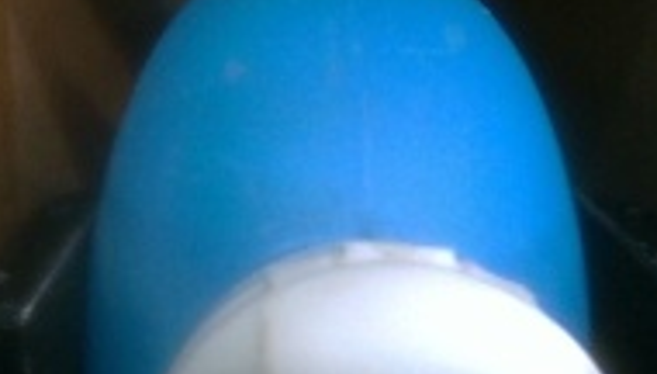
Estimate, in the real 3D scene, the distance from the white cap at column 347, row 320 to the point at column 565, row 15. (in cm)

9.2 centimeters.

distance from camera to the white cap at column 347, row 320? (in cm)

6.0 centimeters.

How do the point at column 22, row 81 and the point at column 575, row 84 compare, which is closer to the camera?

The point at column 22, row 81.

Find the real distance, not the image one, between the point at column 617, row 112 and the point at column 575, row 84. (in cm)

1.1 centimeters.

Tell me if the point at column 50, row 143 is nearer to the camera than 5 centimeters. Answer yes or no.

No.

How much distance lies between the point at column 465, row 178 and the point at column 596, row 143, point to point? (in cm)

5.1 centimeters.

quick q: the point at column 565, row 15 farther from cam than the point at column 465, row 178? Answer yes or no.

Yes.

